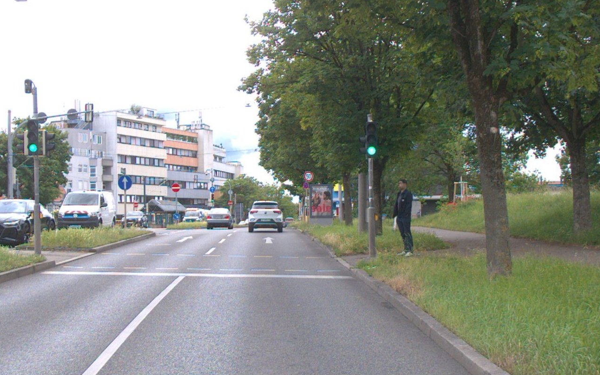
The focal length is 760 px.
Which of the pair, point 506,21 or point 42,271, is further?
point 42,271

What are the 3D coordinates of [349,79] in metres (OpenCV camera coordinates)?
(1.47, -3.07, 22.81)

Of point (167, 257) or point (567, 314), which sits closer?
point (567, 314)

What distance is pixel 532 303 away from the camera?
8528 mm

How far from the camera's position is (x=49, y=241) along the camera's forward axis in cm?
2073

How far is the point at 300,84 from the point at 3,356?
51.3 ft

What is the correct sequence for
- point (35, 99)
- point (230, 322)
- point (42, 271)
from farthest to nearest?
point (35, 99), point (42, 271), point (230, 322)

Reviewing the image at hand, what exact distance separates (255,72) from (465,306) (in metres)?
15.9

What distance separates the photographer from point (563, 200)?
2849cm

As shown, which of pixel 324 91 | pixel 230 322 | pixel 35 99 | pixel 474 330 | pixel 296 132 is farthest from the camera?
pixel 296 132

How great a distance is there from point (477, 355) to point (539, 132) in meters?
16.3

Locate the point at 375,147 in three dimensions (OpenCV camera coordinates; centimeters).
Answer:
(225, -114, 2295)

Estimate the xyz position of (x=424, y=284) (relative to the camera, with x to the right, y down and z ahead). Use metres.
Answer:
(1.87, 1.39, 11.48)

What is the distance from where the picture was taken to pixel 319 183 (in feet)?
187

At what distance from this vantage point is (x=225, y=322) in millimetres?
9186

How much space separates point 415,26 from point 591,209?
36.4 ft

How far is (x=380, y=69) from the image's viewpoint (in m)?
22.9

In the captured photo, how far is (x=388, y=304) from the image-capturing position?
35.8ft

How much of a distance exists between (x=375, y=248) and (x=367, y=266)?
3.47 m

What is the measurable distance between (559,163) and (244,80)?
50.9m

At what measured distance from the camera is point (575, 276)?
1011 centimetres

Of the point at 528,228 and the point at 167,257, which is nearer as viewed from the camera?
the point at 167,257

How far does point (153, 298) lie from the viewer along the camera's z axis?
36.6 ft
